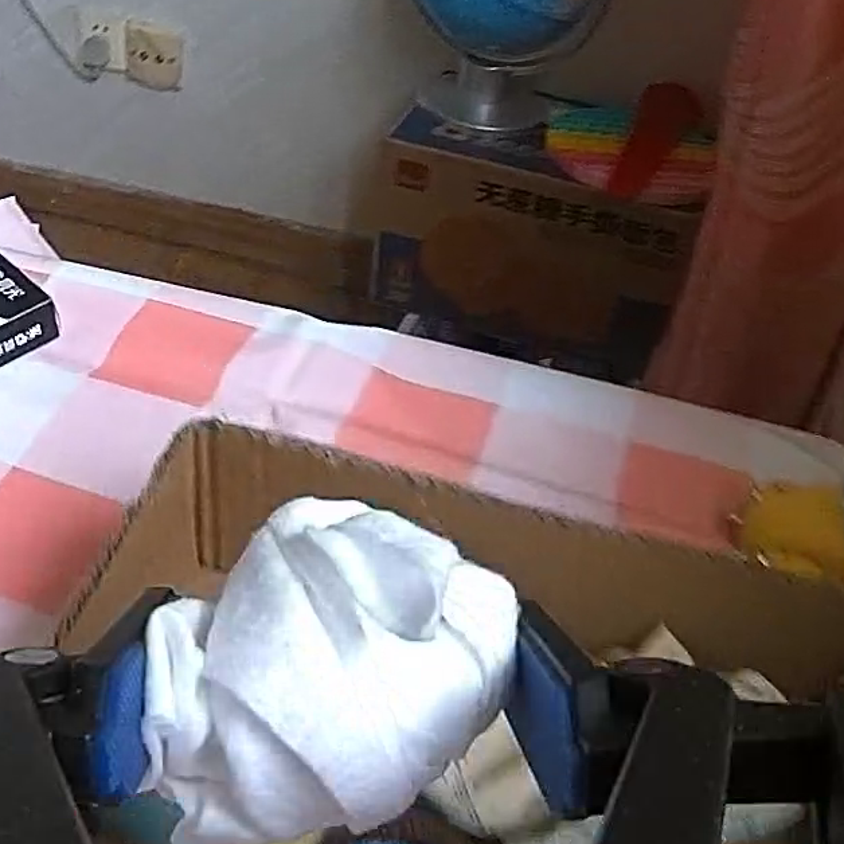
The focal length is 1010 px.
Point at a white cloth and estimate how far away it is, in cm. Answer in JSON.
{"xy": [351, 655], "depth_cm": 12.0}
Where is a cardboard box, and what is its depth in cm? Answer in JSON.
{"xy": [500, 256], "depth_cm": 105.0}
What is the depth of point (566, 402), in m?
0.432
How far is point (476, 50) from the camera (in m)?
1.018
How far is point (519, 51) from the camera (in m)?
1.005
